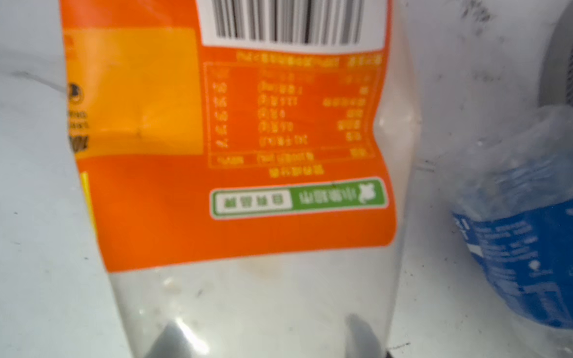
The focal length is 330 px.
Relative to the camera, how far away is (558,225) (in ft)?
0.437

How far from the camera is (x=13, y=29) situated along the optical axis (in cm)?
17.9

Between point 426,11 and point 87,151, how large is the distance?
0.200 meters

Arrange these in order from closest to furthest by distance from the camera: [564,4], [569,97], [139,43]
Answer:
[139,43] → [569,97] → [564,4]

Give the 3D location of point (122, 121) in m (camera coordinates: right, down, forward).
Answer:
(-0.031, -0.010, 0.058)

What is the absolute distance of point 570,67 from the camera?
176 millimetres

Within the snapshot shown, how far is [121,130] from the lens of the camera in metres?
0.059

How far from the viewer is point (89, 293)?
0.181 metres

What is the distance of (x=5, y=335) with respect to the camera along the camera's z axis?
0.178 metres

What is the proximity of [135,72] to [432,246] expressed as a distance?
18.0 cm

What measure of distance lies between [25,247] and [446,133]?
246 millimetres

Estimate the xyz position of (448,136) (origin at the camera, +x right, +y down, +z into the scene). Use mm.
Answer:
(91, -24, 193)

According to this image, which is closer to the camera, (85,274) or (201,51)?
(201,51)

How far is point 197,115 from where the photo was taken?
0.061 m

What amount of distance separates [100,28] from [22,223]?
6.97 inches

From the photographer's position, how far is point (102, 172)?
0.058 metres

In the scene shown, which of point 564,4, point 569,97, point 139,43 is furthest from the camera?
point 564,4

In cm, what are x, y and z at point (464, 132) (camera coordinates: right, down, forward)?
(10.0, -2.6, 19.3)

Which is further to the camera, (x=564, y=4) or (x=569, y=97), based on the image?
(x=564, y=4)

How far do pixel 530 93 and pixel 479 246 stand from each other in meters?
0.099

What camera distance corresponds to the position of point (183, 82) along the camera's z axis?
0.059 m

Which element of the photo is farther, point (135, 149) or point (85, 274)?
point (85, 274)

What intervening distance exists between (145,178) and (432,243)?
172 mm
